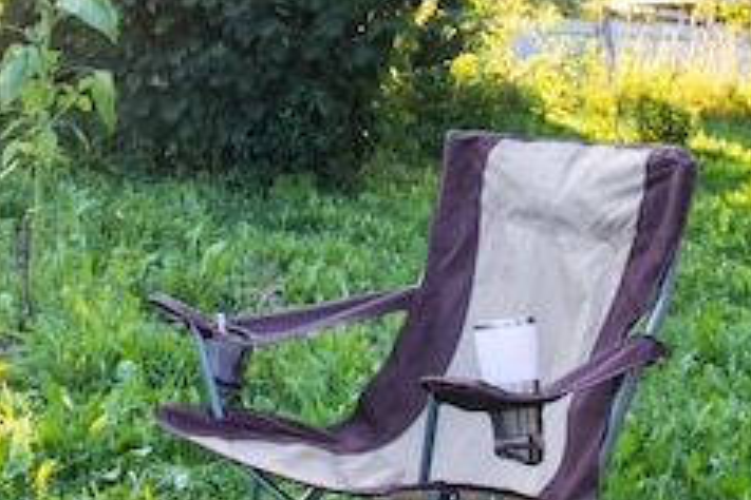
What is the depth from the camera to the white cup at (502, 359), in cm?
271.1
